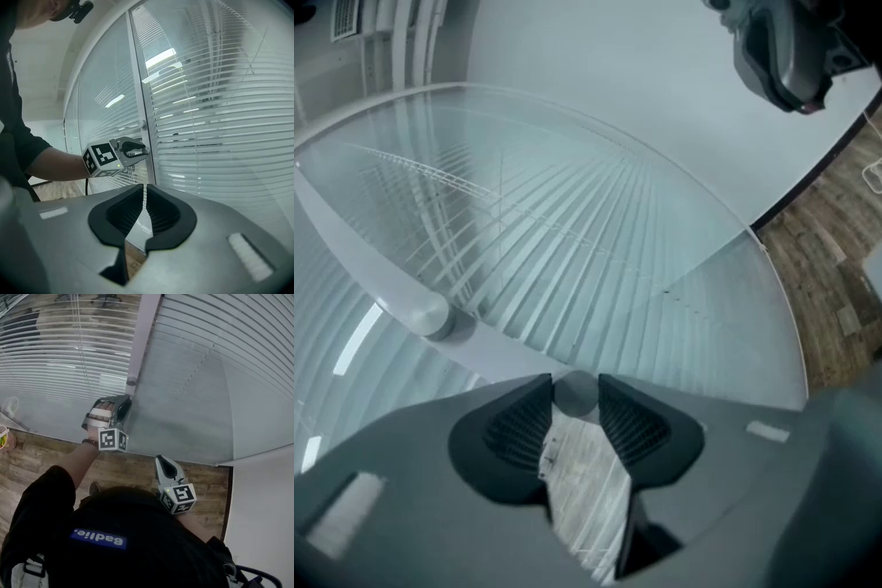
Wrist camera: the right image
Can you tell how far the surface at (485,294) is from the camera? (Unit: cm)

Approximately 13.4 centimetres.

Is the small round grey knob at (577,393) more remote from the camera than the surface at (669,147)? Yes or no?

No.

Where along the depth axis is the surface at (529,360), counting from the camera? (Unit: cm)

Approximately 9.7 centimetres.

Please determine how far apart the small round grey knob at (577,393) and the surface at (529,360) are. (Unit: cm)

Approximately 3.7 centimetres.

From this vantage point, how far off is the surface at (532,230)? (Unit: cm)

Approximately 19.1 centimetres.

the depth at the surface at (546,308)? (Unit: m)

Approximately 0.150 metres.

